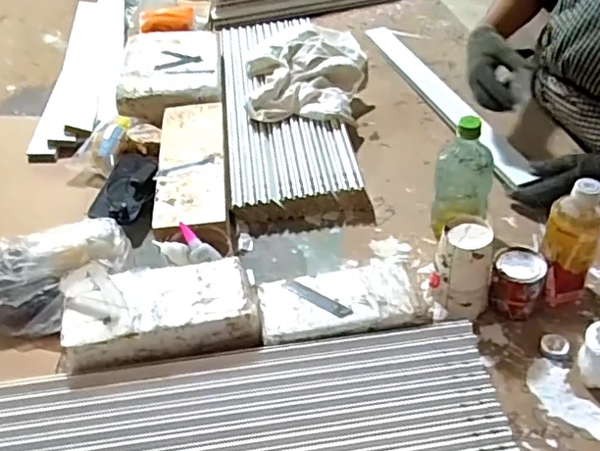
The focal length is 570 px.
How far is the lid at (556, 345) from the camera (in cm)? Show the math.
Endpoints: (539, 346), (570, 346)
Actual span ≈ 3.8 cm
Span in pixels = 570 - 539 = 31 px
Depth = focal length * actual span / span in pixels = 570 * 3.8 / 31 = 69.9 cm
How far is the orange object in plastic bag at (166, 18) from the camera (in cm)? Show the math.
Endpoints: (139, 20), (194, 17)
Actual span ≈ 12.3 cm
Span in pixels = sqrt((194 - 139)^2 + (20 - 17)^2) = 55 px
Depth = focal length * actual span / span in pixels = 570 * 12.3 / 55 = 127.5 cm
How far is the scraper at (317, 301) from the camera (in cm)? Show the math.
Endpoints: (285, 281), (350, 315)
Actual span ≈ 9.2 cm
Span in pixels = sqrt((350 - 285)^2 + (315 - 281)^2) = 73 px
Depth = focal length * actual span / span in pixels = 570 * 9.2 / 73 = 71.8 cm
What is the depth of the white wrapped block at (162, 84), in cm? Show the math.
Endpoints: (116, 86), (221, 87)
Actual span ≈ 21.8 cm
Span in pixels = sqrt((221 - 116)^2 + (87 - 86)^2) = 105 px
Depth = focal length * actual span / span in pixels = 570 * 21.8 / 105 = 118.3 cm
